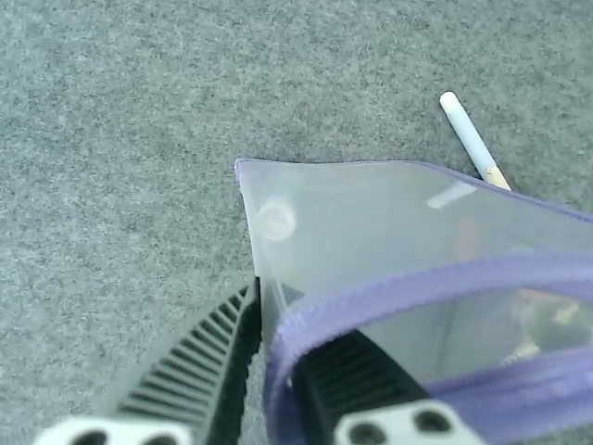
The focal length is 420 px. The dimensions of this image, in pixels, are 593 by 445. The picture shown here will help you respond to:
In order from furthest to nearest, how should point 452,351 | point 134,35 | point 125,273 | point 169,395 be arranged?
point 134,35, point 125,273, point 452,351, point 169,395

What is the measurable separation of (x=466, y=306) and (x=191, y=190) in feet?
0.632

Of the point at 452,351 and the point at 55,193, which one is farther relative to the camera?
the point at 55,193

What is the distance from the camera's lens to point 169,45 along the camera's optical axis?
11.74 inches

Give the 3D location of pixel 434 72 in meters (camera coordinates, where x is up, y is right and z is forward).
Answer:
(0.111, 0.102, 0.310)

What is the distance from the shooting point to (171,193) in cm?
28.4

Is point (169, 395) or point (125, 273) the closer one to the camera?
point (169, 395)

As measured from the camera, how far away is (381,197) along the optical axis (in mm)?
253

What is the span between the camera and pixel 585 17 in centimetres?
32.6

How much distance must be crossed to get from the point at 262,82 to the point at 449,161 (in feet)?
0.477

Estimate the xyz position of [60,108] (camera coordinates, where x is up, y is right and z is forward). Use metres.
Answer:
(0.078, -0.160, 0.287)

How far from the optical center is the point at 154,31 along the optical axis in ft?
0.981

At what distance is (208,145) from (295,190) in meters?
0.076

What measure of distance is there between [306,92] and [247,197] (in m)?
0.091

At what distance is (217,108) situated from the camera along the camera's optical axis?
0.294 m

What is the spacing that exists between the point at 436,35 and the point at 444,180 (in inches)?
4.53

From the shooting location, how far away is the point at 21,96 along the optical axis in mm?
286

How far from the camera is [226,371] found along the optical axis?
9.3 centimetres

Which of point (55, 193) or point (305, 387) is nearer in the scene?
point (305, 387)

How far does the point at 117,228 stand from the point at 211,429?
0.745ft

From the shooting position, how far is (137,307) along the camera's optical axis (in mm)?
272

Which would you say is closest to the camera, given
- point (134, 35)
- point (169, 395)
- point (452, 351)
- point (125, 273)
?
point (169, 395)

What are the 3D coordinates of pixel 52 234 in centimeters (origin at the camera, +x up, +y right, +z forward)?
(-0.7, -15.9, 27.5)
